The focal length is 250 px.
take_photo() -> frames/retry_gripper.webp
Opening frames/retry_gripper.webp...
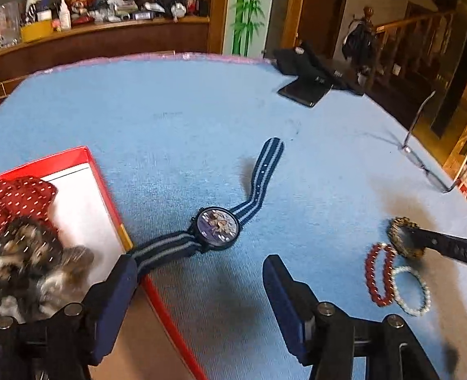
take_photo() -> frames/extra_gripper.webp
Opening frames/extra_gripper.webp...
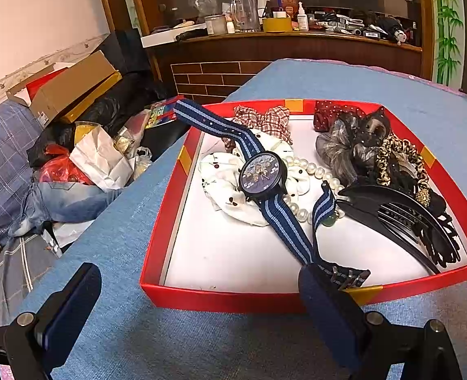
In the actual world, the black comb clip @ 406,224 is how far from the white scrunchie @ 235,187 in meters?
0.139 m

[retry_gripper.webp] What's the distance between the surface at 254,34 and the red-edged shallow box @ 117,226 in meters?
0.918 m

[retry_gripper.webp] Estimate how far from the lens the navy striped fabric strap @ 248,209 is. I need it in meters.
0.231 m

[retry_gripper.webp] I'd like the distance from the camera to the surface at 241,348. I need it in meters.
0.148 m

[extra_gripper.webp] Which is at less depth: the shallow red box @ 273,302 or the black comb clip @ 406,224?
the shallow red box

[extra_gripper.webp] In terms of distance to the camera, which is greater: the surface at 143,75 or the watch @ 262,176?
the surface at 143,75

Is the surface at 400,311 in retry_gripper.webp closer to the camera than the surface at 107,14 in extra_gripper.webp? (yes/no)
yes

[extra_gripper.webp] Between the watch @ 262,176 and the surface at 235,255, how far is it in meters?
0.063 m

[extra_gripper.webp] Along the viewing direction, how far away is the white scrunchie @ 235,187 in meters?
0.197 m

